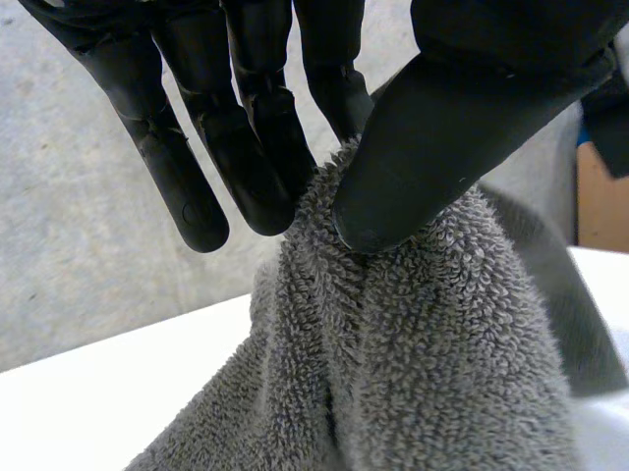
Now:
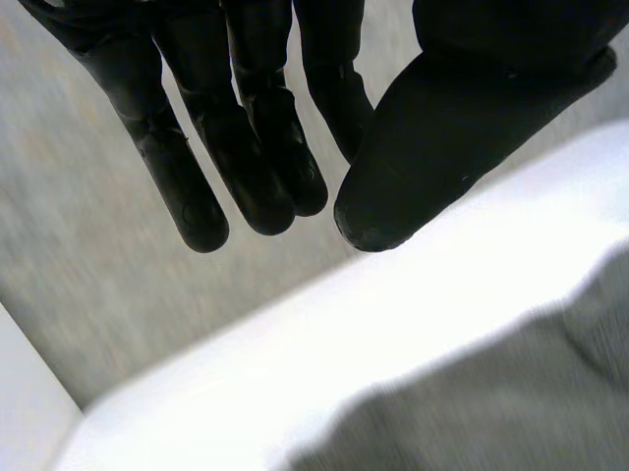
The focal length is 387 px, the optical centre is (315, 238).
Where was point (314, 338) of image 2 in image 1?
[88, 405]
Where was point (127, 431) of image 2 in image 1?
out of view
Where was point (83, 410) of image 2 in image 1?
out of view
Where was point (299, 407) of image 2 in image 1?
out of view
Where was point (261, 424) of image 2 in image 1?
out of view
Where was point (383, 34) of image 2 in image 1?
hidden
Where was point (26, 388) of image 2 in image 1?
out of view
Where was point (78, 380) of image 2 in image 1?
out of view
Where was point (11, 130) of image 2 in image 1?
out of view
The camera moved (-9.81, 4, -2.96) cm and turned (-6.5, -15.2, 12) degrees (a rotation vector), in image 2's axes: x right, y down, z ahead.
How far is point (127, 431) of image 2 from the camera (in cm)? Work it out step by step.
Match in image 1: out of view, so can't triangulate
Estimated depth: about 54.9 cm
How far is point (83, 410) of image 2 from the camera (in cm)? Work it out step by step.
Match in image 1: out of view, so can't triangulate
Estimated depth: about 66.9 cm
